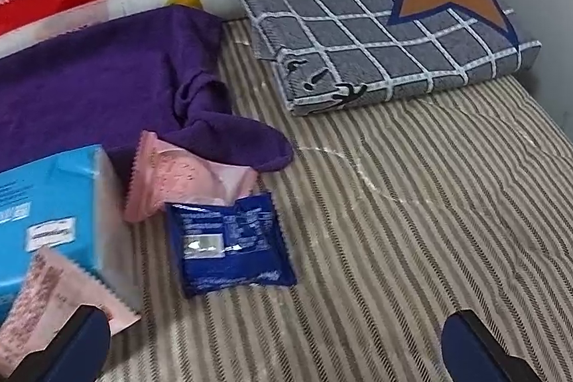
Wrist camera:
(1) How wide do my fingers need to spread to hold the dark blue snack packet at pixel (220, 246)?
(A) 58 mm (B) 83 mm (C) 40 mm
Solution: (A) 58 mm
(2) I'd like the distance from the camera to the grey checked cloth at pixel (319, 6).
(A) 53 mm (B) 179 mm (C) 329 mm (D) 98 mm
Solution: (C) 329 mm
